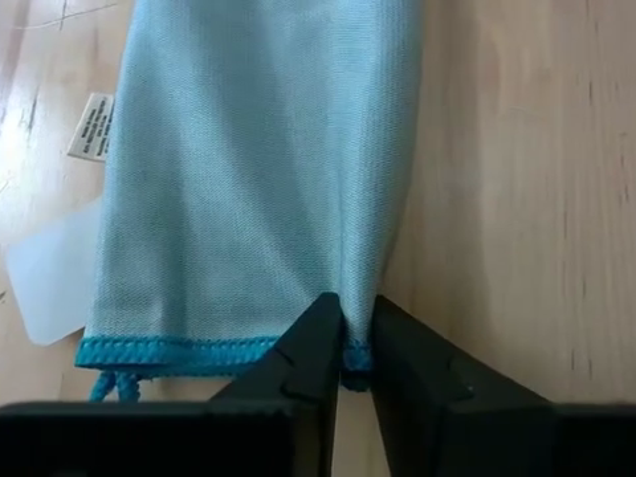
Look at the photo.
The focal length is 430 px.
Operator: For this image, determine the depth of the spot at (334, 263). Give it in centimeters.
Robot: The camera is 10.1 cm from the spot at (334, 263).
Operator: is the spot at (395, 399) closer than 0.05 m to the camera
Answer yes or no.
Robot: no
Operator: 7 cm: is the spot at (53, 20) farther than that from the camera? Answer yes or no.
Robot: yes
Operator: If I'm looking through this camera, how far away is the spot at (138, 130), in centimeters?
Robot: 11.3 cm or so.
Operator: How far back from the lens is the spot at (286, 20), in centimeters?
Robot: Around 11.4 cm.
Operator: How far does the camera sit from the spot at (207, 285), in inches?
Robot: Looks like 4.1 in.
